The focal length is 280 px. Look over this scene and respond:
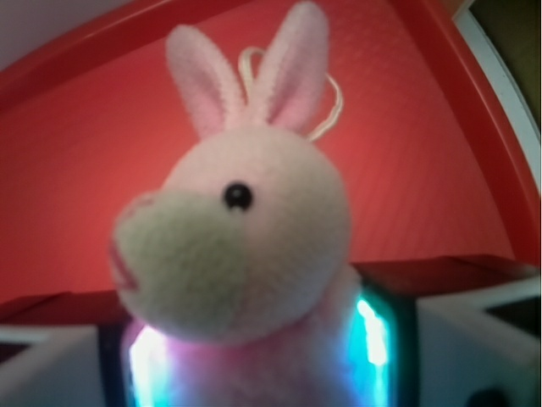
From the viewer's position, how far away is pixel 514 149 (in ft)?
0.432

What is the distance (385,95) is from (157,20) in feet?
0.453

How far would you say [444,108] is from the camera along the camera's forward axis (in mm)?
151

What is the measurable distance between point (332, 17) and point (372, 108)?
0.199ft

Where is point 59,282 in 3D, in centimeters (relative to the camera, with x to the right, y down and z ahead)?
(-11.1, 4.2, 15.0)

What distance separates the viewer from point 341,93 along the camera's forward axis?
6.02 inches

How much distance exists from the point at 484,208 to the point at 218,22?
18.5 cm

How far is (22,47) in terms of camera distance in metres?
0.152

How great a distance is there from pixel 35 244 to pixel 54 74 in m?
0.103

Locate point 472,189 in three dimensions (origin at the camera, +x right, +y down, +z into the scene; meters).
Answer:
(0.119, -0.010, 0.146)

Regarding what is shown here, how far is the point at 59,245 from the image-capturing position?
15.2 cm

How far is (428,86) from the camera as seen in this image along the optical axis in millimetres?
152

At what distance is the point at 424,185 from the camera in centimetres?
14.8

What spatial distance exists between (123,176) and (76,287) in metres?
0.067

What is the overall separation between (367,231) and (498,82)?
0.413 ft

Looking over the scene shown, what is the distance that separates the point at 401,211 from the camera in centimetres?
14.7

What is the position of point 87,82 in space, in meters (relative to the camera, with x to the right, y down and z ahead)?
(-0.102, -0.075, 0.160)

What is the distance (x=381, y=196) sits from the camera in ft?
0.486
